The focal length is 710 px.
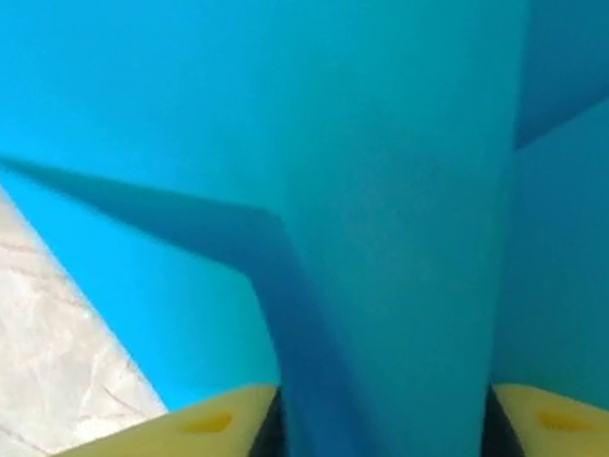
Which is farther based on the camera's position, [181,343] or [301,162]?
[181,343]

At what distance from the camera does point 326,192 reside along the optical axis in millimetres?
90

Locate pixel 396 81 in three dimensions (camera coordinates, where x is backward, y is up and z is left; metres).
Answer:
(-0.082, 0.017, -0.011)

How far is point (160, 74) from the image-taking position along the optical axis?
0.321 feet

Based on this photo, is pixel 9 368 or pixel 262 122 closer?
pixel 262 122

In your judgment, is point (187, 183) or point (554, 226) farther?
point (187, 183)

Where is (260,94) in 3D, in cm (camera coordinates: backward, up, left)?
(-9.1, 1.7, 0.6)

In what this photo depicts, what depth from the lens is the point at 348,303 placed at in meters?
0.092

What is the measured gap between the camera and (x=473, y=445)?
90mm

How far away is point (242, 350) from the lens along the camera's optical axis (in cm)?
10.3

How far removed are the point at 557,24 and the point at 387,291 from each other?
3.8 centimetres

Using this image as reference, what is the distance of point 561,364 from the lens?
0.088 m

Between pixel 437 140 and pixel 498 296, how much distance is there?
0.80 inches

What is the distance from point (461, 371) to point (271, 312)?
0.027 metres

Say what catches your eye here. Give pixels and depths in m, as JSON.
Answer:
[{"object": "paper", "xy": [346, 45], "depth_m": 0.084}]

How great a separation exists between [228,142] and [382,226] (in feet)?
0.080

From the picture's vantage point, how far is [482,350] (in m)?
0.086

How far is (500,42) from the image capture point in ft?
0.251
